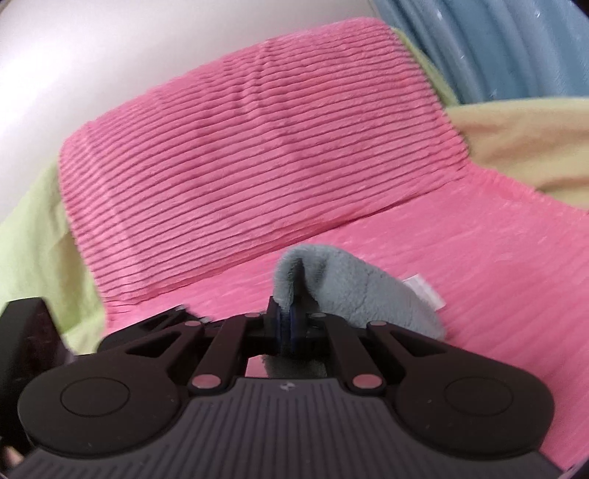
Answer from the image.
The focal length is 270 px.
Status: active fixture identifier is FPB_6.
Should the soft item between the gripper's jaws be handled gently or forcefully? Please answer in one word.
Gently

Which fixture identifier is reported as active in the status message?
The identifier is FPB_6.

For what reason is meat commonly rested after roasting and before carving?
Resting allows the meat to retain more of its juices when it is carved.

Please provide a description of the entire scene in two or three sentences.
A black gripper in the foreground is positioned at a soft grey item resting on a smooth pink surface. Behind it rises a pink ribbed fabric, with pale green, beige and blue fabrics visible around it. A plain, light wall is visible at the upper left.

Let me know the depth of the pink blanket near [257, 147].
47.0 centimetres

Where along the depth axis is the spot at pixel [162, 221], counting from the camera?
47.7 centimetres

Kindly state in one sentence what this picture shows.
The picture shows a black gripper at a soft grey item, with pink and other coloured fabrics behind it.

